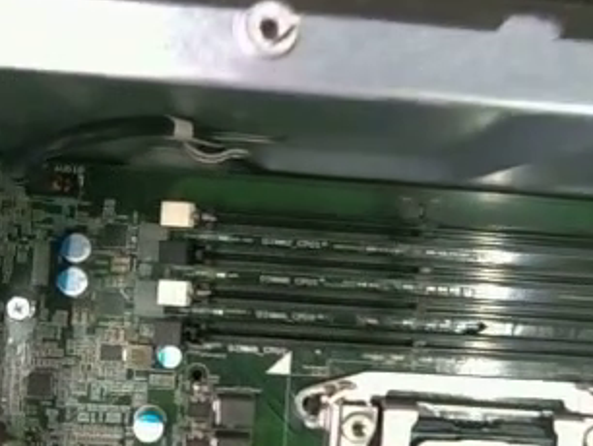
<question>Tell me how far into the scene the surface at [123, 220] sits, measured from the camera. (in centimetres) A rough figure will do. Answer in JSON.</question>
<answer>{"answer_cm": 21}</answer>
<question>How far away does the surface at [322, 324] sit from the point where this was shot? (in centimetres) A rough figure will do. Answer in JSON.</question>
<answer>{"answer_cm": 22}</answer>
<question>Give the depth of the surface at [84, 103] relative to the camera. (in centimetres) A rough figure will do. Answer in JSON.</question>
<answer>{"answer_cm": 14}</answer>
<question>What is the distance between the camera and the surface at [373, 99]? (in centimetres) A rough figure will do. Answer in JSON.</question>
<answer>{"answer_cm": 7}</answer>
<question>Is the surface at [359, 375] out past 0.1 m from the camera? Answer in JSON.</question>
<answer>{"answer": true}</answer>
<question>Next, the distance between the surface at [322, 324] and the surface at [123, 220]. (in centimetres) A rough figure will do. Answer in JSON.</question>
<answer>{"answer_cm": 6}</answer>
